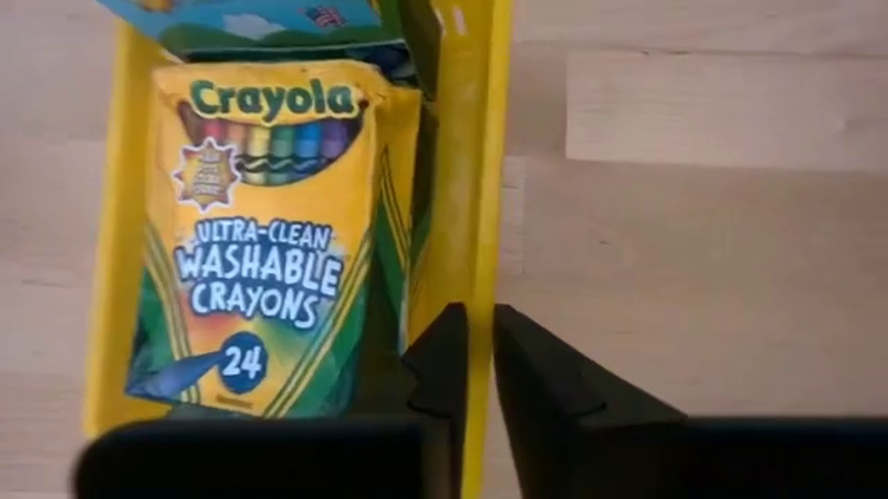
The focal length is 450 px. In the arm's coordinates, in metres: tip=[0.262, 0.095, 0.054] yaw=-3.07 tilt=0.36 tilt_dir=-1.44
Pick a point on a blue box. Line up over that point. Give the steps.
Blue box: at (251, 21)
Where the gripper would land: (472, 295)
Offset right in the image ≈ -0.052 m
Offset up in the image ≈ 0.068 m
Image right, in the arm's axes = (cos(yaw), sin(yaw)) = (cos(-3.07), sin(-3.07)) = (-0.997, -0.072)
Image up, in the arm's axes = (-sin(yaw), cos(yaw)) = (0.072, -0.997)
Move = offset right · image right + offset up · image up = -0.052 · (-0.997, -0.072) + 0.068 · (0.072, -0.997) = (0.057, -0.064) m
Target = tip + move = (0.262, 0.095) + (0.057, -0.064) = (0.319, 0.031) m
Length of the move = √(0.057² + (-0.064)²) = 0.086 m
Lined up before moving (within 0.02 m)? 0.086 ≥ 0.02, so no
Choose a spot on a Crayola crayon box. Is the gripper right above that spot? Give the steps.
Crayola crayon box: at (265, 236)
Where the gripper would land: (472, 295)
Offset right in the image ≈ -0.049 m
Offset up in the image ≈ 0.021 m
Image right, in the arm's axes = (cos(yaw), sin(yaw)) = (cos(-3.07), sin(-3.07)) = (-0.997, -0.072)
Image up, in the arm's axes = (-sin(yaw), cos(yaw)) = (0.072, -0.997)
Move = offset right · image right + offset up · image up = -0.049 · (-0.997, -0.072) + 0.021 · (0.072, -0.997) = (0.050, -0.017) m
Target = tip + move = (0.262, 0.095) + (0.050, -0.017) = (0.312, 0.078) m
Length of the move = √(0.050² + (-0.017)²) = 0.053 m
Lined up (within 0.02 m)? 0.053 ≥ 0.02, so no
